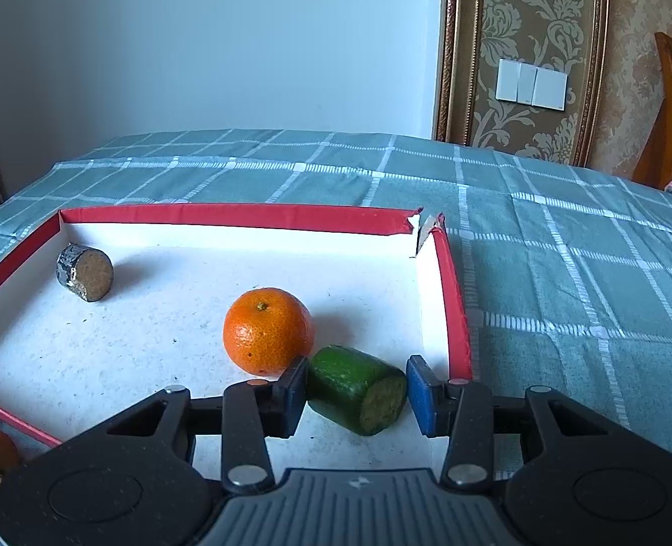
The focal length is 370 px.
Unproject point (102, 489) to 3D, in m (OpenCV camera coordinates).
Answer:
(-0.040, 0.036, 0.046)

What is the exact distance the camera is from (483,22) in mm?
561

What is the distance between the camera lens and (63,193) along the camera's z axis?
39.1cm

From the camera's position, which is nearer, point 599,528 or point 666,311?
point 599,528

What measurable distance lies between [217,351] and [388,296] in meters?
0.103

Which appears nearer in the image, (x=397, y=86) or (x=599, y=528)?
(x=599, y=528)

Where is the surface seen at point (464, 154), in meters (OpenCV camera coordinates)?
(0.169, -0.158, 0.461)

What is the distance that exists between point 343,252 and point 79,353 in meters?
0.183

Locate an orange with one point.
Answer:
(267, 330)

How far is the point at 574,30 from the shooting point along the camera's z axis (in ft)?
1.803

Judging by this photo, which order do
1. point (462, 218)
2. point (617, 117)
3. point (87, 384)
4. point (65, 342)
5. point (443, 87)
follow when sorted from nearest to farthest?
point (87, 384) → point (65, 342) → point (462, 218) → point (443, 87) → point (617, 117)

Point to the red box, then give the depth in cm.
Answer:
(455, 292), 17.6 cm

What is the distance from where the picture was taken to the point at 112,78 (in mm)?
668

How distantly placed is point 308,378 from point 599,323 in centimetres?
19.3

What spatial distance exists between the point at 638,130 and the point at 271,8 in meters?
0.957

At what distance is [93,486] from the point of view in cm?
4.6

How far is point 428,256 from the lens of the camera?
0.230 m

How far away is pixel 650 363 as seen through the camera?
0.166m

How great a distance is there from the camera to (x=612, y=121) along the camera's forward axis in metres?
0.704
